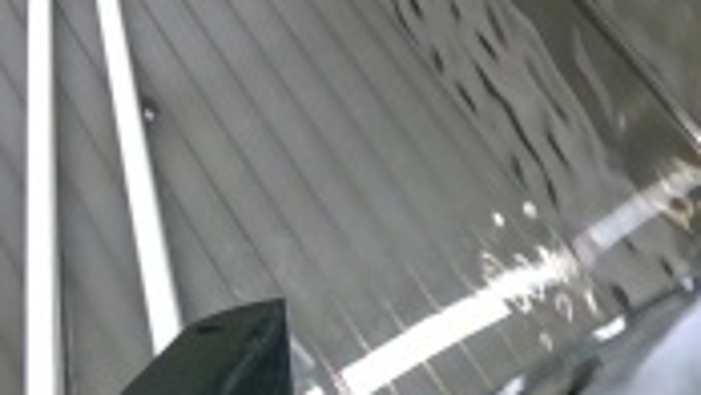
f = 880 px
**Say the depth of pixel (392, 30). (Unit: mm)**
262 millimeters from the camera.

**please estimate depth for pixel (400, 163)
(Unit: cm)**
Somewhere near 24.1 centimeters.

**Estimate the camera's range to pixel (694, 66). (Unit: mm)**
It's 193 millimeters away.

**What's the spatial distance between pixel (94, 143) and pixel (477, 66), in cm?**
That's roughly 10.2 centimeters.

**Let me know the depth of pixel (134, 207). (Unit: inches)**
Estimated at 9.2 inches.

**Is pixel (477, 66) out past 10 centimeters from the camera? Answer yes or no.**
yes

